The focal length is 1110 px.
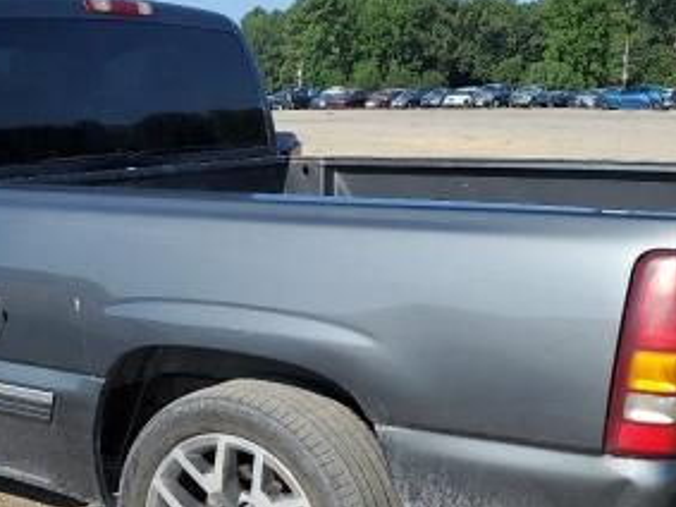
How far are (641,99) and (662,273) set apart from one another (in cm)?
6916

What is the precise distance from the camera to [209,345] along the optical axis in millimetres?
2875

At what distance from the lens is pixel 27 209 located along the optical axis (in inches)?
125

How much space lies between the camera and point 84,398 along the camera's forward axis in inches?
123

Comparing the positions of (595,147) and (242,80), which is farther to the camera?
(595,147)

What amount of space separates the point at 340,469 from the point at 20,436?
3.73 feet

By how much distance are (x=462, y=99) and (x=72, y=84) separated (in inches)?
2859

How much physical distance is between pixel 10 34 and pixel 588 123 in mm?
39690

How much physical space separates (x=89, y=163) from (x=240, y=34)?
44.5 inches

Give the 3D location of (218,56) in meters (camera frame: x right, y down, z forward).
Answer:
(-0.50, -0.81, 4.63)

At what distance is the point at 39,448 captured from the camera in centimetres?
328

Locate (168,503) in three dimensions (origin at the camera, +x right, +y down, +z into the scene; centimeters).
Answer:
(-47, 69, 301)

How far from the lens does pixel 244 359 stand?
2930 millimetres

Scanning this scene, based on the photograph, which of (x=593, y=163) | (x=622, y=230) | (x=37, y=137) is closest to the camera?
(x=622, y=230)

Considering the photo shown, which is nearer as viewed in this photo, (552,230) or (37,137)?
(552,230)

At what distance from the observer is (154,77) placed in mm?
4240

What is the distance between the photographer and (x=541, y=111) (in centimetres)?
6097

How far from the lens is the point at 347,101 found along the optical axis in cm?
7729

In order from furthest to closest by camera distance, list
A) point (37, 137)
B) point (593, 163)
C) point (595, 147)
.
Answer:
1. point (595, 147)
2. point (593, 163)
3. point (37, 137)

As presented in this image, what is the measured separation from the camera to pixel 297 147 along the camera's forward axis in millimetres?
5253

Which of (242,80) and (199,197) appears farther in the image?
(242,80)

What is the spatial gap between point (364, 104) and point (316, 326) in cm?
7489

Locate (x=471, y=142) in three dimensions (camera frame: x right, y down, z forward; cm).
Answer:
(323, -270, 2837)
